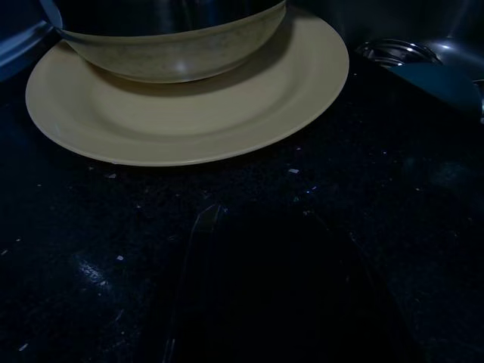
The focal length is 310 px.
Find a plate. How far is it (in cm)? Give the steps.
Pixel: (190, 113)
Opposite edges: (30, 116), (348, 72)
Apparent size = √((348 - 30)² + (116 - 72)²) = 321 px
True size ≈ 19.4 cm
Depth = focal length · true size / apparent size = 310 · 19.4 / 321 = 18.7 cm
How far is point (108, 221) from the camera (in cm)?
14.5
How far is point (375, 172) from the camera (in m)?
0.159
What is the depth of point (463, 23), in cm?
50.8
